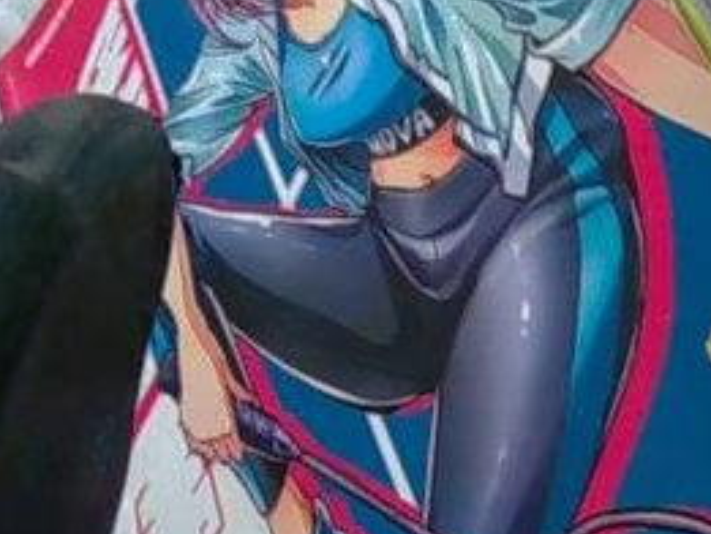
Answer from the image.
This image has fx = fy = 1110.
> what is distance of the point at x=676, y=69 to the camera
roughly 14.6 centimetres
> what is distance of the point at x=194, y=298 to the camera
roughly 21.3 centimetres
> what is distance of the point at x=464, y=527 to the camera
roughly 15.8 centimetres
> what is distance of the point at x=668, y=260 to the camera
roughly 14.1 centimetres
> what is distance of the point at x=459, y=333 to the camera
roughly 16.5 centimetres
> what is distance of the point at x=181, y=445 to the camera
roughly 21.1 centimetres
